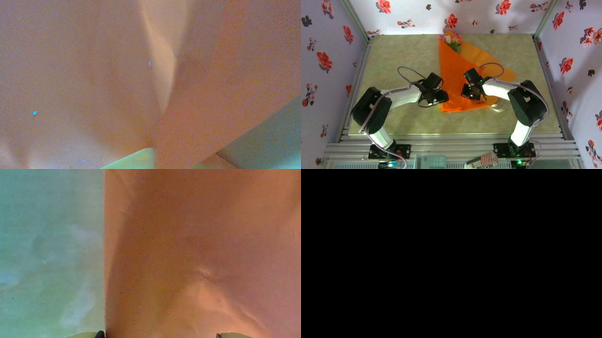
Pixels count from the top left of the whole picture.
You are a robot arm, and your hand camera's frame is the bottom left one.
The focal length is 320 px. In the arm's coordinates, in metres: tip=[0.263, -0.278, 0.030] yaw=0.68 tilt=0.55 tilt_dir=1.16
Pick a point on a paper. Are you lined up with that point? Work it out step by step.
Paper: pixel (238, 197)
Where the gripper would land: (136, 303)
Error right in the picture ~ 0.040 m
Error up in the picture ~ 0.035 m
Picture right, in the arm's axes = (cos(yaw), sin(yaw)) = (cos(0.68), sin(0.68)) = (0.778, 0.629)
Picture up, in the arm's axes = (-sin(yaw), cos(yaw)) = (-0.629, 0.778)
Move = error right * picture right + error up * picture up = 0.040 * (0.778, 0.629) + 0.035 * (-0.629, 0.778) = (0.009, 0.052) m
Target = tip + move = (0.263, -0.278) + (0.009, 0.052) = (0.272, -0.226) m
Length of the move = sqrt(0.009**2 + 0.052**2) = 0.053 m
Lined up (within 0.02 m)? 0.053 >= 0.02, so no
